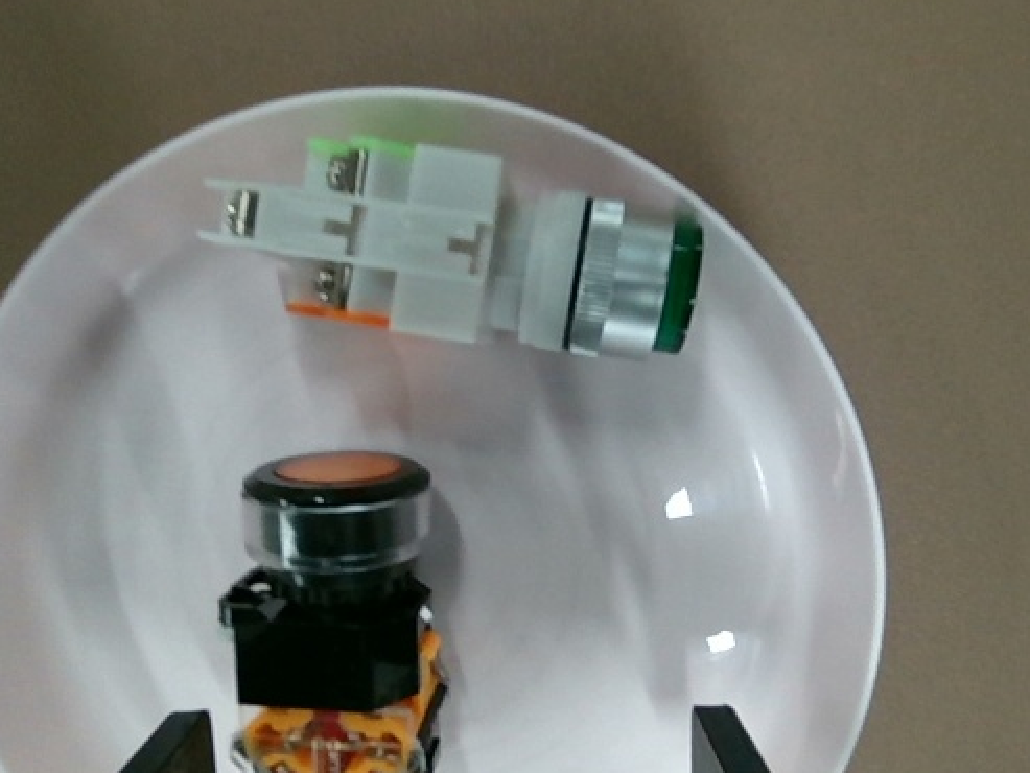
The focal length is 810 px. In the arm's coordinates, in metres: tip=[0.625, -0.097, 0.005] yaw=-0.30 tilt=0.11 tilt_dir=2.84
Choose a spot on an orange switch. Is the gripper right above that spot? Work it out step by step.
Orange switch: at (335, 634)
Going straight down, the gripper lands at: (453, 721)
Gap right in the picture ~ -0.017 m
Gap up in the picture ~ 0.026 m
Picture right, in the arm's axes = (cos(yaw), sin(yaw)) = (cos(-0.30), sin(-0.30)) = (0.955, -0.296)
Picture up, in the arm's axes = (-sin(yaw), cos(yaw)) = (0.296, 0.955)
Move = gap right * picture right + gap up * picture up = -0.017 * (0.955, -0.296) + 0.026 * (0.296, 0.955) = (-0.009, 0.030) m
Goal = tip + move = (0.625, -0.097) + (-0.009, 0.030) = (0.616, -0.067) m
Length of the move = sqrt((-0.009)**2 + 0.030**2) = 0.031 m
Lined up (within 0.02 m)? 0.031 >= 0.02, so no
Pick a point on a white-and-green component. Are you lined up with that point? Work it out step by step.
White-and-green component: at (460, 253)
Going straight down, the gripper lands at: (453, 721)
Gap right in the picture ~ 0.006 m
Gap up in the picture ~ 0.091 m
Picture right, in the arm's axes = (cos(yaw), sin(yaw)) = (cos(-0.30), sin(-0.30)) = (0.955, -0.296)
Picture up, in the arm's axes = (-sin(yaw), cos(yaw)) = (0.296, 0.955)
Move = gap right * picture right + gap up * picture up = 0.006 * (0.955, -0.296) + 0.091 * (0.296, 0.955) = (0.033, 0.085) m
Goal = tip + move = (0.625, -0.097) + (0.033, 0.085) = (0.658, -0.012) m
Length of the move = sqrt(0.033**2 + 0.085**2) = 0.091 m
Lined up (within 0.02 m)? 0.091 >= 0.02, so no
